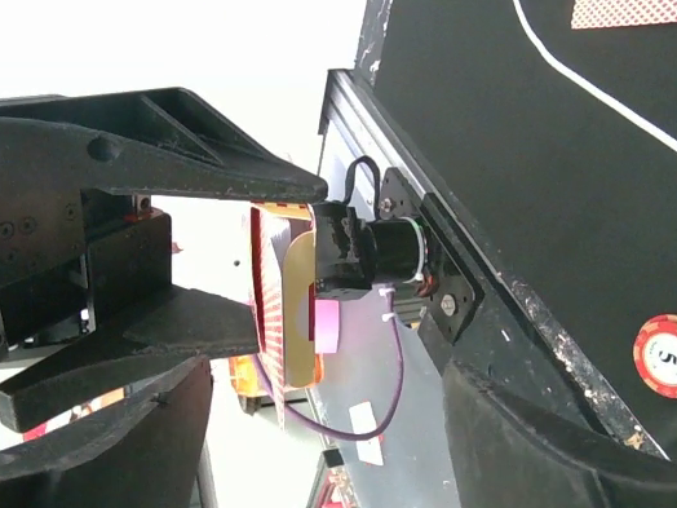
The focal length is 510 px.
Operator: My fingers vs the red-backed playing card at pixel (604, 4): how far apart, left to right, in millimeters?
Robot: right: 155 millimeters
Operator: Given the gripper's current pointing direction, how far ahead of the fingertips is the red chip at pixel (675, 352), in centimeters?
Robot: 6.4 centimeters
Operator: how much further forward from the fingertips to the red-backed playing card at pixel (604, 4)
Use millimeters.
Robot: 227 millimeters
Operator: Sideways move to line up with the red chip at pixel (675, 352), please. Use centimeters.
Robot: right: 17.7 centimeters
